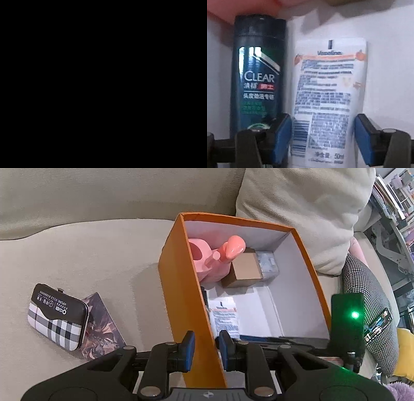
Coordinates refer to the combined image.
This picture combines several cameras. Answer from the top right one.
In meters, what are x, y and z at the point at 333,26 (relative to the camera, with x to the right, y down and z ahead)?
(0.018, -0.046, 0.185)

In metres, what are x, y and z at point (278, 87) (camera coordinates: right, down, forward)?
(-0.024, 0.003, 0.177)

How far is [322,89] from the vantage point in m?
0.172

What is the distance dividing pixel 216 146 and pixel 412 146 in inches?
3.05

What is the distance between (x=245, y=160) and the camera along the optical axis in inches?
2.93

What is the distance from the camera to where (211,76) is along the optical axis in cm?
18.4

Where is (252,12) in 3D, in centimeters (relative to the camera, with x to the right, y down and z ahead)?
(-4.8, -5.7, 18.4)

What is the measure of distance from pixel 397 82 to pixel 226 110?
5.44 inches

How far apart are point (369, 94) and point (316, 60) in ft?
0.154

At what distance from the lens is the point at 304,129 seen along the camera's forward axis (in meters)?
0.173

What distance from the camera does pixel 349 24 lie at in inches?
7.12

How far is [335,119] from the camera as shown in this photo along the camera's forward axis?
16.5 centimetres

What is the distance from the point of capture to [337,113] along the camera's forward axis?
0.541 ft

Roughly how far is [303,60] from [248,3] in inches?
2.47

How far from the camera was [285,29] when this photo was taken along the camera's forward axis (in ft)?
0.608

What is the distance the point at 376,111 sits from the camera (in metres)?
0.167

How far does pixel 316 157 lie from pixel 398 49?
99 mm

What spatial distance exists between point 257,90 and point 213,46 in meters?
0.060
